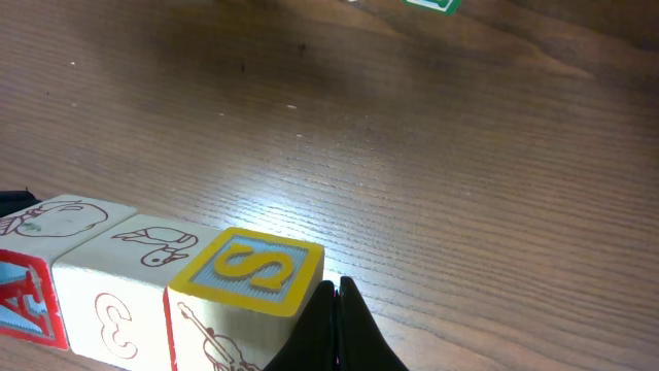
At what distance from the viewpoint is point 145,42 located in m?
0.203

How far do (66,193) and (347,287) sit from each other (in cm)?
22.9

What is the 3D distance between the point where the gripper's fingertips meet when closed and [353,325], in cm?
3.0

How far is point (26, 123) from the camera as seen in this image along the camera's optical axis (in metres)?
0.219

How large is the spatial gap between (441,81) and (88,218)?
0.577 feet

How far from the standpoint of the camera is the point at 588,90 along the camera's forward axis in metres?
0.180

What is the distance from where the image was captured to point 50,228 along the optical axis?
0.088 m

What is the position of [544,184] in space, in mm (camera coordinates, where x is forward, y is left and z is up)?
(189, -124, 0)

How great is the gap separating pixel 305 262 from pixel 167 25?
187 millimetres

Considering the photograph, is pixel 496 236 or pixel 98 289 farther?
pixel 496 236

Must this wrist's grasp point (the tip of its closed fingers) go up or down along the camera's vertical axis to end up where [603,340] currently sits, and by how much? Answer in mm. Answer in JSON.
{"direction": "down", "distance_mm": 59}

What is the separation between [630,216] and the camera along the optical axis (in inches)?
7.35

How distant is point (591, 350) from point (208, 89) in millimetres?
280

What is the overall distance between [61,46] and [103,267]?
20.7 cm

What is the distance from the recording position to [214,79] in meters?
0.202

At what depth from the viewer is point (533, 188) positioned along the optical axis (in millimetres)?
190

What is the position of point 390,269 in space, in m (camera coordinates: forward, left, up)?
(0.206, -0.040, -0.053)

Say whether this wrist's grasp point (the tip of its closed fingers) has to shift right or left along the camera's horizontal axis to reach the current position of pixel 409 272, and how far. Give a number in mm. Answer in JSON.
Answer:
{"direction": "right", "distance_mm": 51}

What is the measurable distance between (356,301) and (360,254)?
13.2 cm

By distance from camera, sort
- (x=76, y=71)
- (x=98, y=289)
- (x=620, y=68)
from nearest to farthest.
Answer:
1. (x=98, y=289)
2. (x=620, y=68)
3. (x=76, y=71)

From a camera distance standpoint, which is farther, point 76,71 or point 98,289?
point 76,71

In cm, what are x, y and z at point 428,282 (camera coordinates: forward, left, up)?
(20.5, -6.3, -6.1)

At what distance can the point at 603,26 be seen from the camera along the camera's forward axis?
6.90 inches

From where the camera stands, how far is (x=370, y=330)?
6.4 cm

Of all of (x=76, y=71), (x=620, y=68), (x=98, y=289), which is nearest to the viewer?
(x=98, y=289)

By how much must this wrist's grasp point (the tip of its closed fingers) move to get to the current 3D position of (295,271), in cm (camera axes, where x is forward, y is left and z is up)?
(-1.4, 0.7, 1.4)

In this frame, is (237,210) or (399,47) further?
(237,210)
